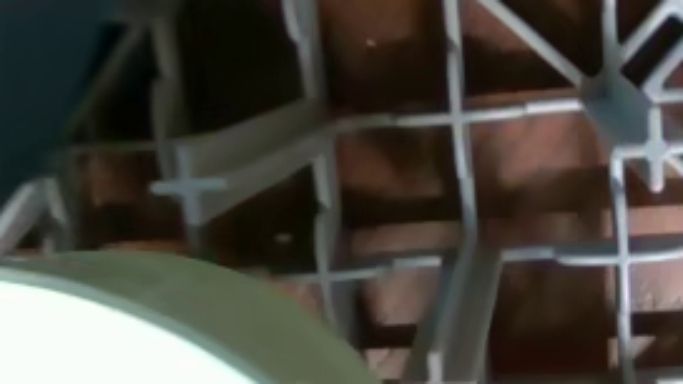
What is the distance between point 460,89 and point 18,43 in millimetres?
99

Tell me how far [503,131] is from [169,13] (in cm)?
8.9

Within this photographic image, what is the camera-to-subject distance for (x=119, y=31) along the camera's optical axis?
0.22 m

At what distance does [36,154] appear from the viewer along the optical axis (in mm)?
180

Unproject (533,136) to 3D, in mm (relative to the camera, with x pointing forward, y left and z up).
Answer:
(204, -49, 14)

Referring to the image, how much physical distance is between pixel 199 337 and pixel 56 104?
91mm

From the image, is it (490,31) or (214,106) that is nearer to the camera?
(490,31)

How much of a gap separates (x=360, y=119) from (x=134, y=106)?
6.1 centimetres

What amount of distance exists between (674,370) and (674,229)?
0.04 metres

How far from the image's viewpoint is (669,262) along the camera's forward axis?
19.9 centimetres

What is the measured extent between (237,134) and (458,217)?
62mm

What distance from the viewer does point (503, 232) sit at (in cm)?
21.2

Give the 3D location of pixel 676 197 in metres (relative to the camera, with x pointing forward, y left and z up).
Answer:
(0.197, -0.085, -0.001)

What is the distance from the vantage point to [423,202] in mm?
217

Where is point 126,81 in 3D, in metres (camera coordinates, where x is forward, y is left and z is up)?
(0.225, 0.055, 0.029)

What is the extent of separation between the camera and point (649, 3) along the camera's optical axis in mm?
188

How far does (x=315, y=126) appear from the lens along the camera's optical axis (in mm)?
207

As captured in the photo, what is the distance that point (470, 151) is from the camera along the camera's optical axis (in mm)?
208

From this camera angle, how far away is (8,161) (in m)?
0.18
